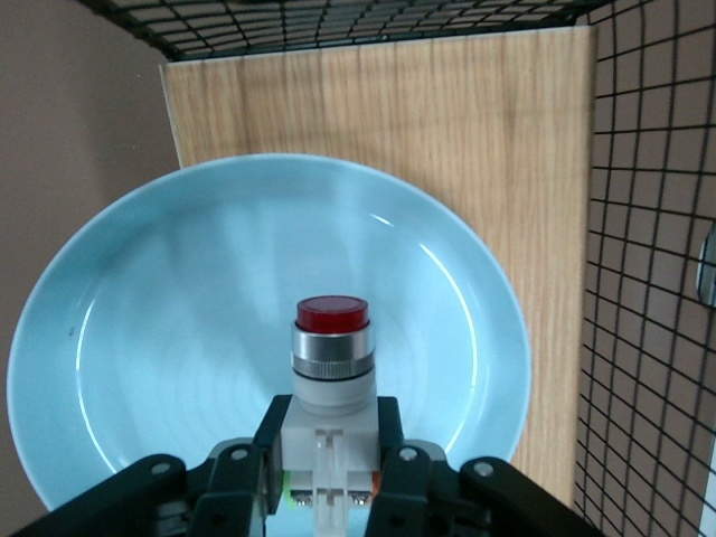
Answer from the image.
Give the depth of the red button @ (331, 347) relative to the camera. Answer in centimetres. Its depth is about 13.3 cm.
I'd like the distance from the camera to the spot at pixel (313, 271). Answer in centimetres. Its depth is about 16.2 cm.
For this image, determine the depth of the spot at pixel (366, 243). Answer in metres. Its depth is about 0.158 m.
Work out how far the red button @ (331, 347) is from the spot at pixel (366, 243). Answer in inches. Roughly 1.7 in.
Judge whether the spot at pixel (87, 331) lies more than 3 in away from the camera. Yes.
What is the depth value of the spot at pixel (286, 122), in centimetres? I'd say 15.1 cm.
